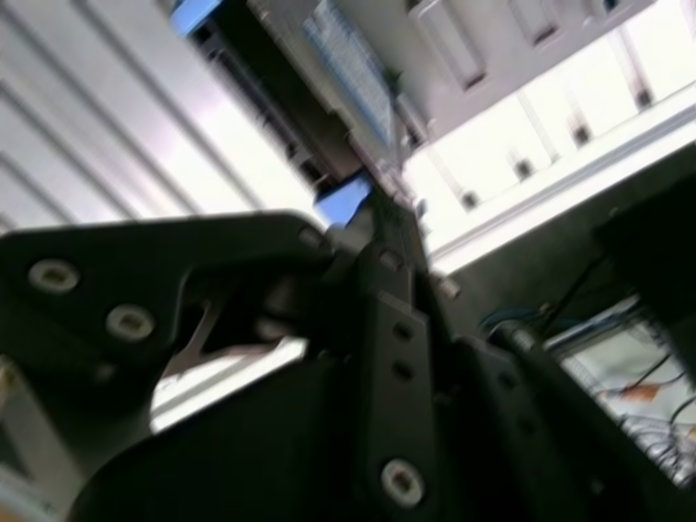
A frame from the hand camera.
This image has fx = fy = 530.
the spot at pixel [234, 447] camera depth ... 69 mm
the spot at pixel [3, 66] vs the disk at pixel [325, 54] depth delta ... 121 mm
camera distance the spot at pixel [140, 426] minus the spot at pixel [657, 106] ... -240 mm
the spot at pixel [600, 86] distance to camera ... 311 mm
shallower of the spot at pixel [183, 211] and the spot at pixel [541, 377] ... the spot at pixel [541, 377]
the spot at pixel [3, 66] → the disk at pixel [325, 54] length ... 237 mm
